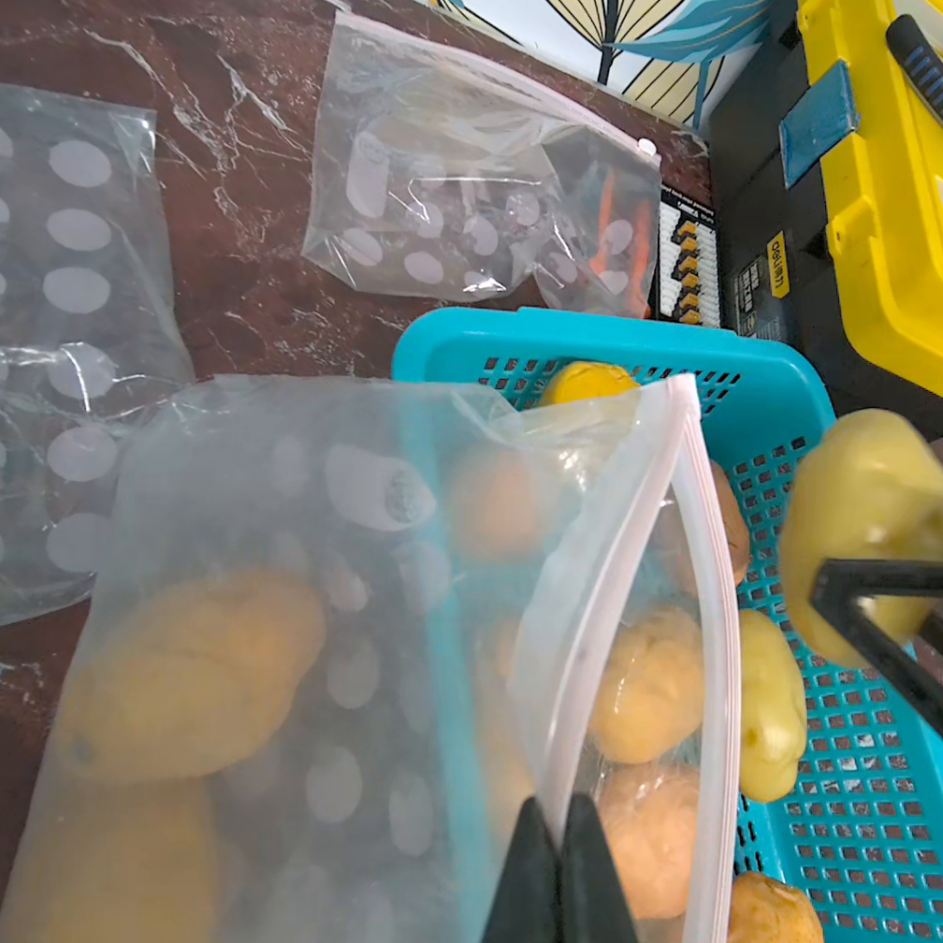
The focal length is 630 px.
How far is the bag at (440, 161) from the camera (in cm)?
46.5
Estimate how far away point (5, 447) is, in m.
0.270
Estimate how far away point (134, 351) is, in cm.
30.3
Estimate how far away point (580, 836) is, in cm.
8.2
